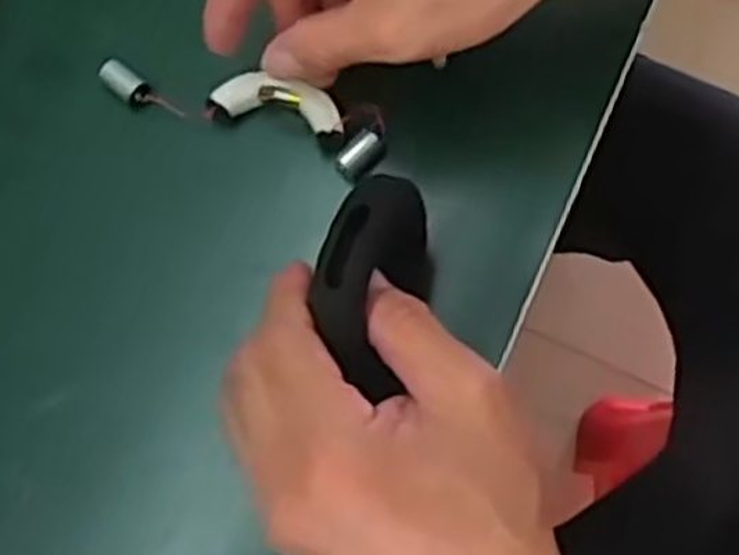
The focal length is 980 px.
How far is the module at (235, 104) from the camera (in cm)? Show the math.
Edge pixels: (104, 60), (384, 158)
Real size ≈ 12.6 cm
Apparent size = √((384 - 104)² + (158 - 60)²) = 297 px
Distance from the camera = focal length × real size / apparent size = 980 × 12.6 / 297 = 41.6 cm
